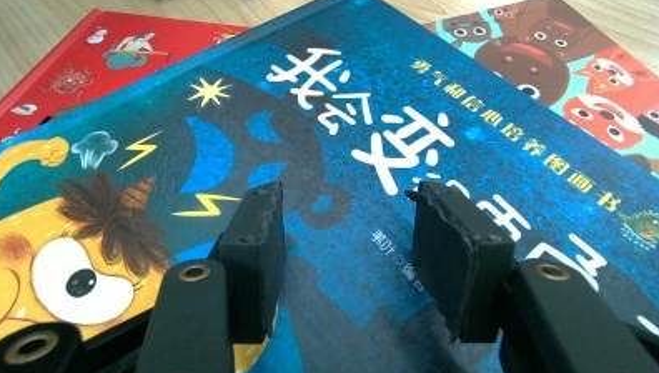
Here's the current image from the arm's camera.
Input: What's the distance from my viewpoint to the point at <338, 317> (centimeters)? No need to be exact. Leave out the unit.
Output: 10
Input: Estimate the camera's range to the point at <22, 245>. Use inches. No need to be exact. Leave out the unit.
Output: 4
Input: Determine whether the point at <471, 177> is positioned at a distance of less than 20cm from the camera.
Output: yep
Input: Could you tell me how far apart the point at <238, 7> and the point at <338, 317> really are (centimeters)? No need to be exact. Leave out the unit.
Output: 21
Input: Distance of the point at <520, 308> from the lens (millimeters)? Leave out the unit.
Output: 62
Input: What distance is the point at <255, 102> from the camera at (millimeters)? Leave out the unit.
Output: 142
